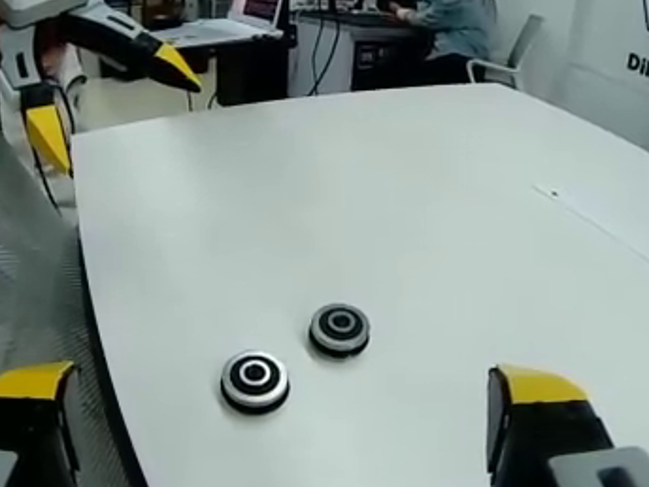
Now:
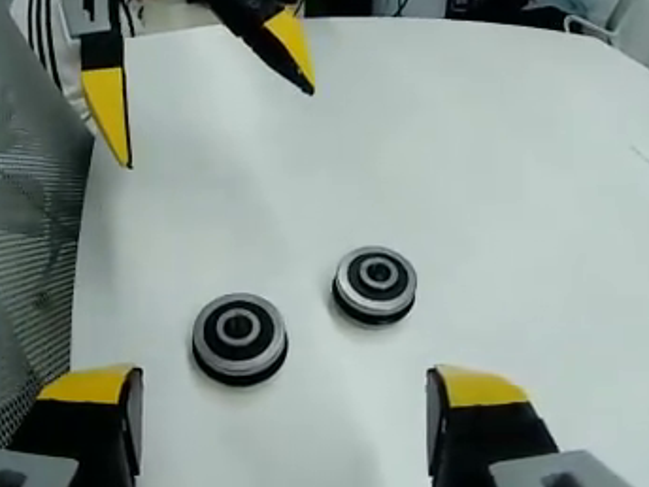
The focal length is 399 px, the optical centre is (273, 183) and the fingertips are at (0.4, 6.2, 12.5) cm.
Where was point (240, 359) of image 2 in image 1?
[259, 394]
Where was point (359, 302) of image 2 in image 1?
[331, 343]
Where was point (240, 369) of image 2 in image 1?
[260, 401]
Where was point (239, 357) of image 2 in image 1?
[258, 393]
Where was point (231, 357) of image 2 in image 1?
[252, 393]
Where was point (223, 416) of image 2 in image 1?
[253, 436]
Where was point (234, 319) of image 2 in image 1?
[251, 368]
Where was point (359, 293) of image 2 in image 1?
[330, 336]
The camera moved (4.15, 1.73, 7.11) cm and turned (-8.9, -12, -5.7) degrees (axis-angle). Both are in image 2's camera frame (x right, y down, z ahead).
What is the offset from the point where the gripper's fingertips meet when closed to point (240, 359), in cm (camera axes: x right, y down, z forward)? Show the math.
In image 1: (259, 394)
Lens distortion: large, but it mostly cancels out here
Corrected for the turn = (259, 394) rotated by (8.9, 12, 5.7) degrees = (325, 323)
Parallax in x = 325 - 240 = 85 px
Pixels from centre = 325 - 273 = 52 px
Depth = (focal length * move right - pixels from centre * move ahead) / parallax = (399 * 4.15 - 52 * 7.11) / 85 = (1655.85 - 369.72) / 85 = 1286.13 / 85 = 15.1 cm
Right of the camera ~ -1.4 cm
Down from the camera ~ 7.2 cm
From the fingertips = (right, down, depth) - fingertips = (-1.4, 7.2, 15.1) - (0.4, 6.2, 12.5) = (-1.8, 1.0, 2.6) cm
Is that point where the fingertips would close? no
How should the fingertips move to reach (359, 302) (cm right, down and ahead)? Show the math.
In image 1: (331, 343)
Lens distortion: small
Corrected for the turn = (331, 343) rotated by (8.9, 12, 5.7) degrees = (401, 290)
Parallax in x = 401 - 359 = 42 px
Pixels from centre = 401 - 273 = 128 px
Depth = (focal length * move right - pixels from centre * move ahead) / parallax = (399 * 4.15 - 128 * 7.11) / 42 = (1655.85 - 910.08) / 42 = 745.77 / 42 = 17.8 cm
Right of the camera ~ 4.0 cm
Down from the camera ~ 5.6 cm
From the fingertips = (right, down, depth) - fingertips = (4.0, 5.6, 17.8) - (0.4, 6.2, 12.5) = (3.6, -0.6, 5.3) cm
Is that point where the fingertips would close? no
